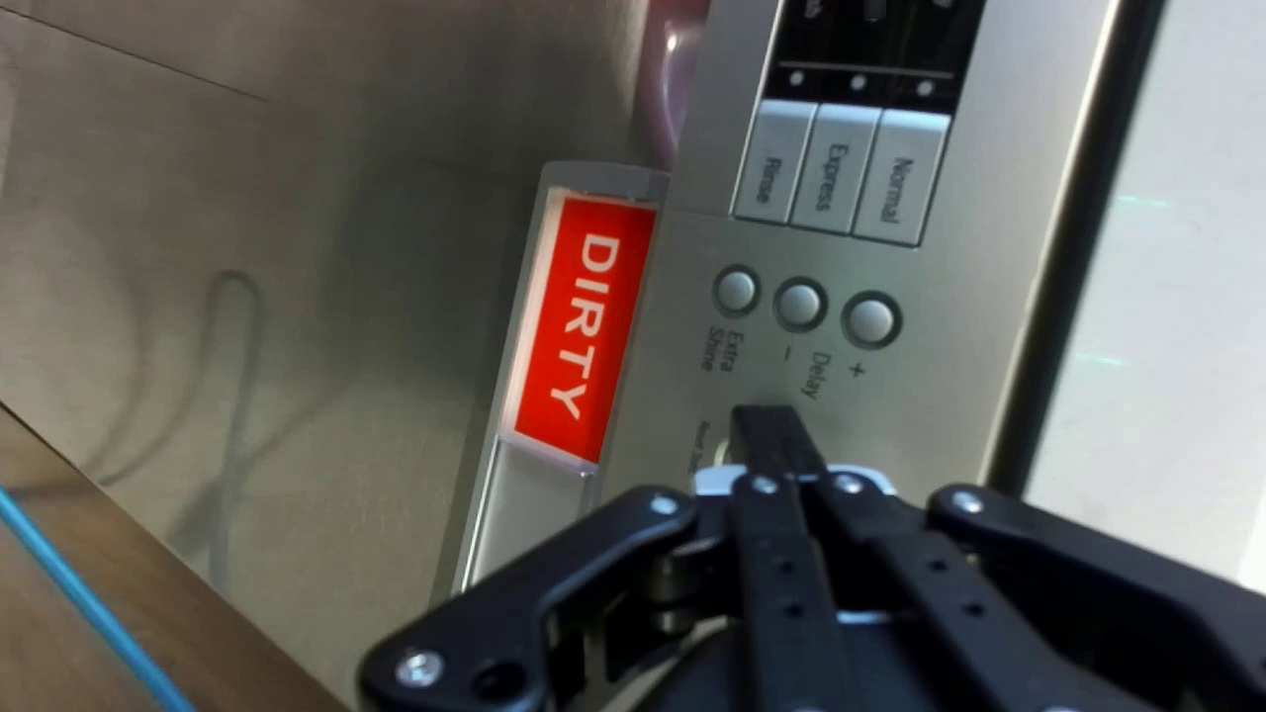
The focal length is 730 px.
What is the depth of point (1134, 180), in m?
0.15
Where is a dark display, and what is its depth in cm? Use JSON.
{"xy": [876, 52], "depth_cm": 17.1}
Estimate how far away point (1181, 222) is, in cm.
14.4
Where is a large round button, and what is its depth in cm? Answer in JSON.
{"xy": [802, 300], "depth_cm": 17.6}
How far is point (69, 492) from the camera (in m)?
0.48
